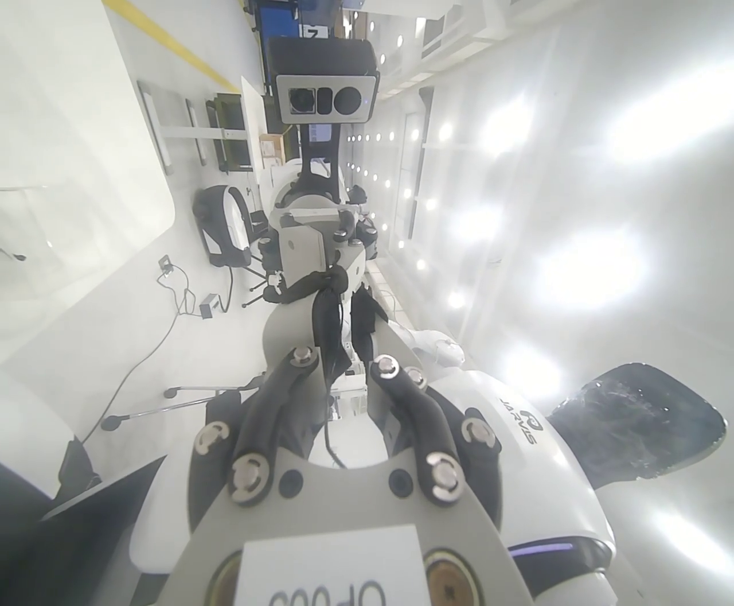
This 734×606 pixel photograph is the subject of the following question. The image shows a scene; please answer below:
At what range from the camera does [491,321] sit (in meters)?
4.601

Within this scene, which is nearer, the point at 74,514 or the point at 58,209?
the point at 58,209

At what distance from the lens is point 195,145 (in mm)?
2220

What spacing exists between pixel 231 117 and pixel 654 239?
183.38 inches

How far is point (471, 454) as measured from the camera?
6.9cm

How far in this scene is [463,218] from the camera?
16.328 ft

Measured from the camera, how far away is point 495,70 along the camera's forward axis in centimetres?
422.6

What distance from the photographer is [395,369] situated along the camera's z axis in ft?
0.300

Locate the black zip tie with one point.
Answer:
(327, 422)

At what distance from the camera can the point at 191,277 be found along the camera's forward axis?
6.624 feet

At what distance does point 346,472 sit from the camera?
0.201 ft

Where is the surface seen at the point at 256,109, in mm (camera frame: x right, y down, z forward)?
(-680, -1352, 1806)

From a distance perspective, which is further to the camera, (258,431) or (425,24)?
(425,24)

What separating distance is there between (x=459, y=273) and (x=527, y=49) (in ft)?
11.387

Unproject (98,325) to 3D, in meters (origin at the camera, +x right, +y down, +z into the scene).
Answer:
(-1.144, 0.107, 1.149)

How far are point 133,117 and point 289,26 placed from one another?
592.8 cm

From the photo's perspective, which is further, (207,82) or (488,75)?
(488,75)

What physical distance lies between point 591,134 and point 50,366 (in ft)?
17.149
